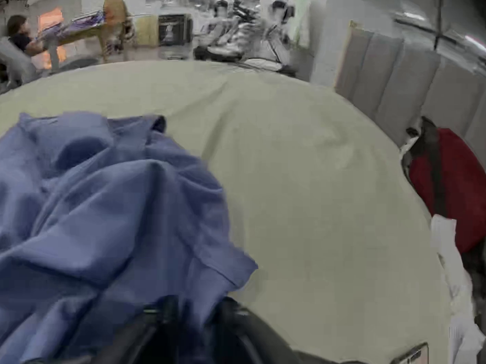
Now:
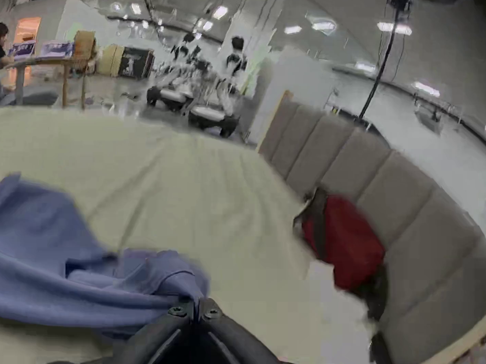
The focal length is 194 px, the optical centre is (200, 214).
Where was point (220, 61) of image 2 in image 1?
[265, 9]
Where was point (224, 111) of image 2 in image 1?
[280, 61]
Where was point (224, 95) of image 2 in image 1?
[277, 44]
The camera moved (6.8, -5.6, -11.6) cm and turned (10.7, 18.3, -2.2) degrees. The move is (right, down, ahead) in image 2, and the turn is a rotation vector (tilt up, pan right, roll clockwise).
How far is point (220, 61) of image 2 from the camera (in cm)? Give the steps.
Match in image 1: (265, 9)
Lens distortion: too large to triangulate
Estimated depth: about 203.5 cm
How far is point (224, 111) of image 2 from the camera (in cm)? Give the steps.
Match in image 1: (280, 61)
Lens distortion: too large to triangulate
Estimated depth: about 257.5 cm
